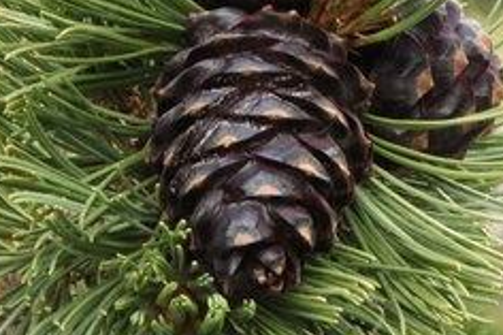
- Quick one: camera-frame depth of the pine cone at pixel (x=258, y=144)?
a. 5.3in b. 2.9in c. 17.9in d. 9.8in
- c
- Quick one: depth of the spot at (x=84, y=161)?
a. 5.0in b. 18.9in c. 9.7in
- b
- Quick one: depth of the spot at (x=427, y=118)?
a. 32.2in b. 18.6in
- b
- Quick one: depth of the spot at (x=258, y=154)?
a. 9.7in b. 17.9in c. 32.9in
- b
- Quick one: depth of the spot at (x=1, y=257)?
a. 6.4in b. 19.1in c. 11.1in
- b
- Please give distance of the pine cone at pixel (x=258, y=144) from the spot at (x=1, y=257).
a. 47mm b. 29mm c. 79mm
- c
